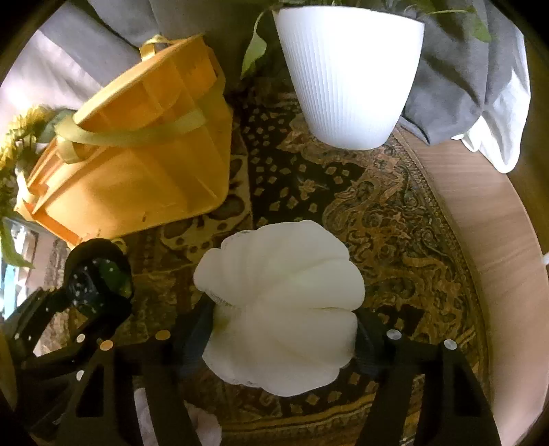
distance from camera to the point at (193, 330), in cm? 7.7
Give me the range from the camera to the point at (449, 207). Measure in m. 0.161
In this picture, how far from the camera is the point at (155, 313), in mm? 164
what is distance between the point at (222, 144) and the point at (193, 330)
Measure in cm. 19.0
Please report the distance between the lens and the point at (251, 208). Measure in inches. 7.7
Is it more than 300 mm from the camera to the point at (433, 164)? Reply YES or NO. NO
